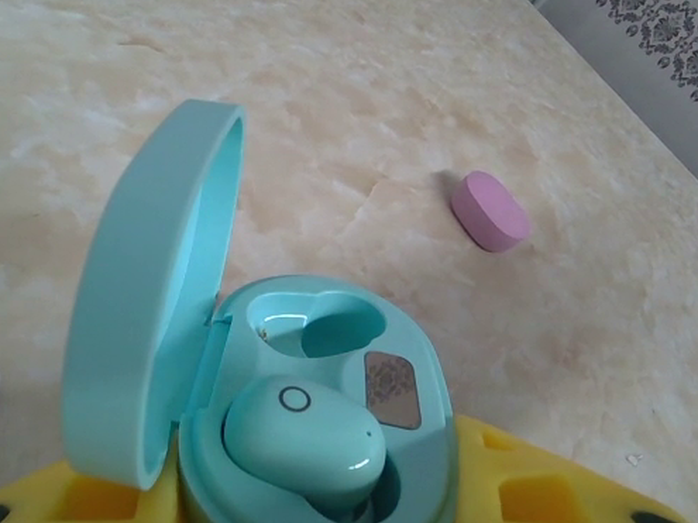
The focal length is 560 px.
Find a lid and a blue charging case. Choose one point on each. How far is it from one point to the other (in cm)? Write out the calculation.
Lid: pixel (147, 302), depth ≈ 5.5 cm
Blue charging case: pixel (422, 472), depth ≈ 7.3 cm
Gap in the image plane ≈ 3.9 cm
Depth gap = 7.3 − 5.5 = 1.8 cm
Distance = √(gap in the image plane² + depth gap²) = √(3.9² + 1.8²) = 4.3 cm
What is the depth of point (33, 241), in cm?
24.8
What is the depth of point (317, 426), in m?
0.07
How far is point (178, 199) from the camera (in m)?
0.06
